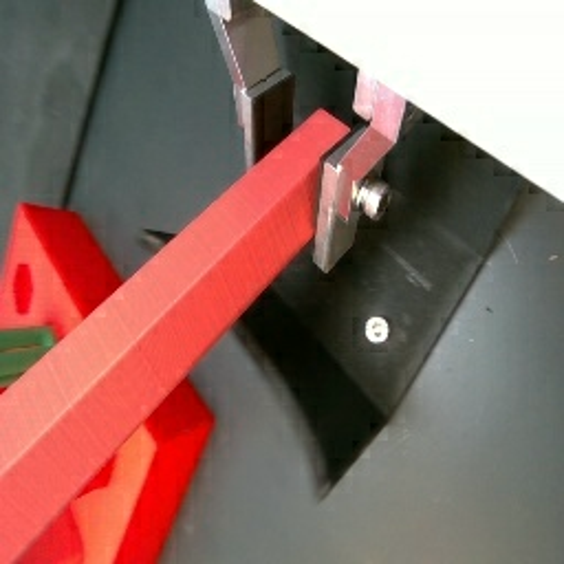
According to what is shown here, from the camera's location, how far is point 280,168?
133mm

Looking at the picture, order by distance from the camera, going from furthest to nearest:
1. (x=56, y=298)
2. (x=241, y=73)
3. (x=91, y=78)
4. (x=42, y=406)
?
(x=91, y=78), (x=56, y=298), (x=241, y=73), (x=42, y=406)

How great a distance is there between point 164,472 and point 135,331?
140 mm

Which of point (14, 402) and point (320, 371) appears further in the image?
point (320, 371)

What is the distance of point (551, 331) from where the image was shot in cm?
13.8

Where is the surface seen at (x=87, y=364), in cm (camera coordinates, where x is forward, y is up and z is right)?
(10.3, -1.8, -5.6)

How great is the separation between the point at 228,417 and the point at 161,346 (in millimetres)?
132

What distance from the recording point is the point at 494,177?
0.14 meters

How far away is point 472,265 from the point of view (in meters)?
0.15

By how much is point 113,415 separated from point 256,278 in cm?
5.8

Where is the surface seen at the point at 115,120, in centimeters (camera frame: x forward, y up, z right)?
(30.7, 11.1, -14.3)

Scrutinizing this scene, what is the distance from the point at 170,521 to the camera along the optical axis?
0.844ft

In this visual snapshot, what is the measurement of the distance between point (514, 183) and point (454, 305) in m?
0.04

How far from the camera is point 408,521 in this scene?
16.8 centimetres

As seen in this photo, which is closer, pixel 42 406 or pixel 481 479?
pixel 42 406

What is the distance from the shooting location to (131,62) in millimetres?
295

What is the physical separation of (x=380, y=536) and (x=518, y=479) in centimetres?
6.8

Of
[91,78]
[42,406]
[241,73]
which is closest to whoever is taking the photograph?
[42,406]

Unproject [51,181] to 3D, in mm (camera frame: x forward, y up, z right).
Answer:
(336, 76, -220)

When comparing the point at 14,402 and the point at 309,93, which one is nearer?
the point at 14,402

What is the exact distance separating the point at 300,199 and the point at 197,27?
0.18m

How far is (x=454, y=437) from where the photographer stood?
157 mm

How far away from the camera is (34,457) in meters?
0.09
